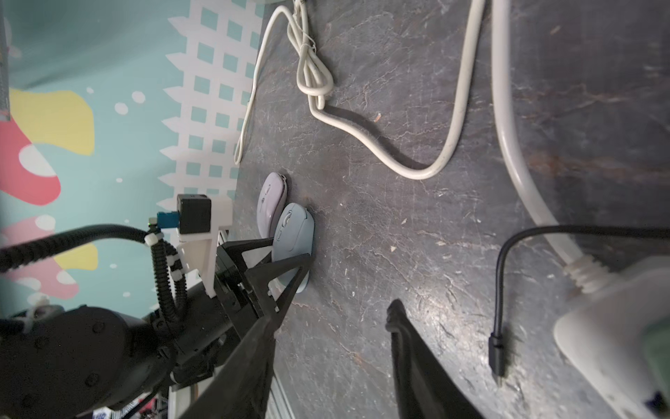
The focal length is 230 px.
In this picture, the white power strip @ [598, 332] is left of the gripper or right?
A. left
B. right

B

